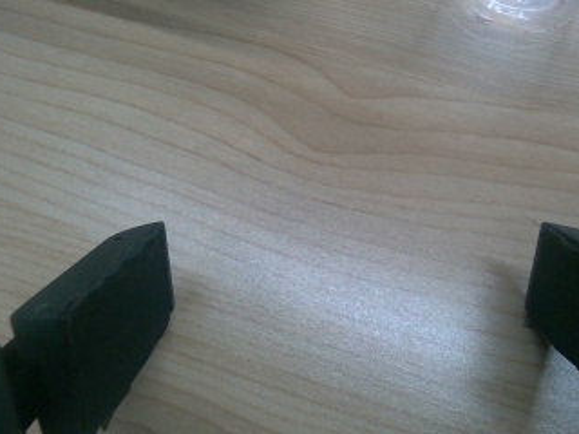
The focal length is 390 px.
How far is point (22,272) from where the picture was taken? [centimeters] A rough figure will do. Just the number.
11
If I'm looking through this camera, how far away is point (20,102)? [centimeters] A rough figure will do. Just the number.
14
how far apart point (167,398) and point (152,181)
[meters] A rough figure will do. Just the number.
0.06
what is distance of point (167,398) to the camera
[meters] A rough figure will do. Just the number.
0.09
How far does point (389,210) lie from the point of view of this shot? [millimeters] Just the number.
109
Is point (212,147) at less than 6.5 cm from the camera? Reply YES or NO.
NO
